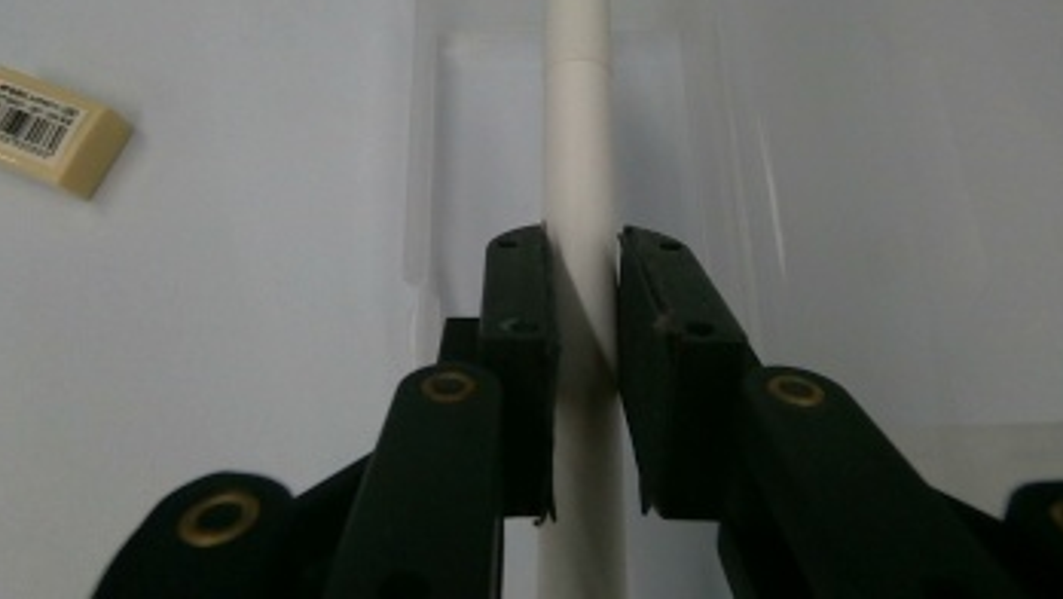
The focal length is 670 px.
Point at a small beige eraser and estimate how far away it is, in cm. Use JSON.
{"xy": [50, 132], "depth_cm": 15.9}
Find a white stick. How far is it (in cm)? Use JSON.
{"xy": [581, 542], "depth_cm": 8.5}
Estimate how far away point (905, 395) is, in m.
0.150
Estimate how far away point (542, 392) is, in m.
0.072
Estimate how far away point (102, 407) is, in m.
0.152
